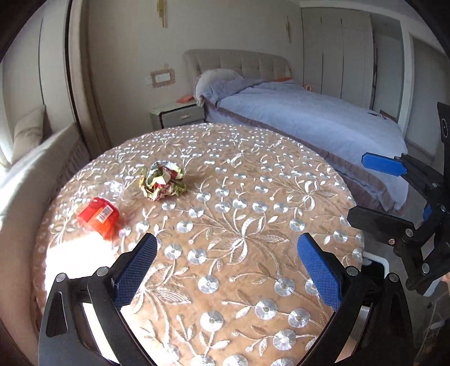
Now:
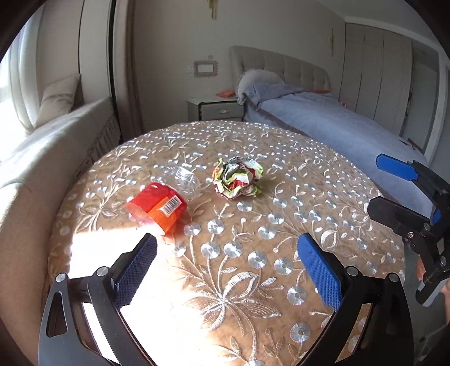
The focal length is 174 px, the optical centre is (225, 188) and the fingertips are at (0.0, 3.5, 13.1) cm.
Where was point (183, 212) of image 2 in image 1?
[117, 218]
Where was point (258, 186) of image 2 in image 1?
[181, 184]
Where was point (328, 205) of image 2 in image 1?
[258, 190]
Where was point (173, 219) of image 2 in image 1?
[107, 224]
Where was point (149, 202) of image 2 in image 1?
[89, 213]
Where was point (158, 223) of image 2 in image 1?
[95, 229]
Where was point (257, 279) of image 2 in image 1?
[171, 269]
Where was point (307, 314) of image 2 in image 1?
[219, 303]
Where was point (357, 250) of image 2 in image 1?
[290, 233]
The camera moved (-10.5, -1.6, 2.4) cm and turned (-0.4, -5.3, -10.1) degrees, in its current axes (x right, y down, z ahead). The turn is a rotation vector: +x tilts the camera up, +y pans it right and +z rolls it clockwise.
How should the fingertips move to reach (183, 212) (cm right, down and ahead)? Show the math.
In image 1: (117, 218)
Lens distortion: too large to triangulate
Depth by eye ≈ 23.9 cm
Right of the camera ≈ -6.0 cm
Down from the camera ≈ 3.3 cm
Offset = (right, down, depth) - fingertips = (-6.0, 3.3, 23.9) - (0.0, 3.5, 13.1) = (-6.0, -0.2, 10.8) cm
If I closed now, would that point be between the fingertips? no
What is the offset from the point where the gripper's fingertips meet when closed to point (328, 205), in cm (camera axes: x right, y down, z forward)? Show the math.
In image 1: (258, 190)
Lens distortion: too large to triangulate
Depth by eye ≈ 28.0 cm
Right of the camera ≈ 19.1 cm
Down from the camera ≈ 3.0 cm
Offset = (right, down, depth) - fingertips = (19.1, 3.0, 28.0) - (0.0, 3.5, 13.1) = (19.1, -0.5, 14.9) cm
If I closed now, would that point be between the fingertips? no
